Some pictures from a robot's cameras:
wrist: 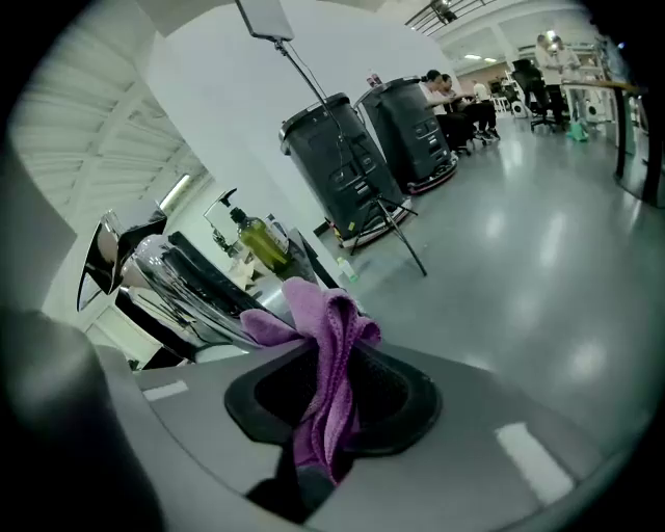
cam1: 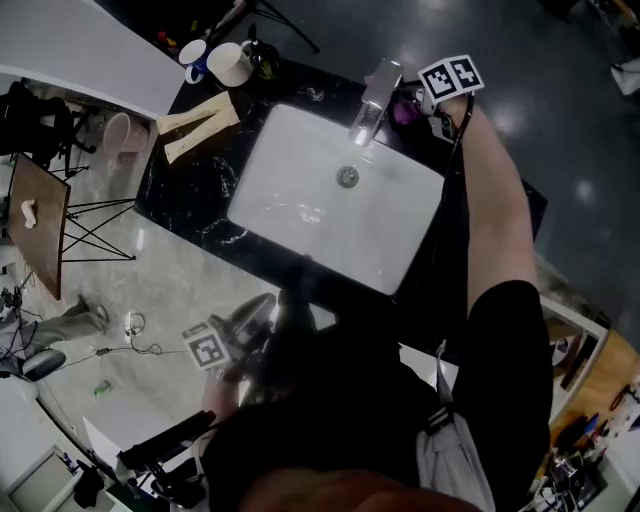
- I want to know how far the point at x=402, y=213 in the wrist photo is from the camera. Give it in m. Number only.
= 1.123
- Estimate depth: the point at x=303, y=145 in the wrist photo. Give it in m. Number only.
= 0.848
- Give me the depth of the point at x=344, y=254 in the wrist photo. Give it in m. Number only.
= 1.256
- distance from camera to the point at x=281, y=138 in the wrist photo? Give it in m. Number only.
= 0.846
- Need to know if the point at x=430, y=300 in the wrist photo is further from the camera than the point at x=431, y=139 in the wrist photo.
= No.
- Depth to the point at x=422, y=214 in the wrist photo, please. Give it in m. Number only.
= 1.067
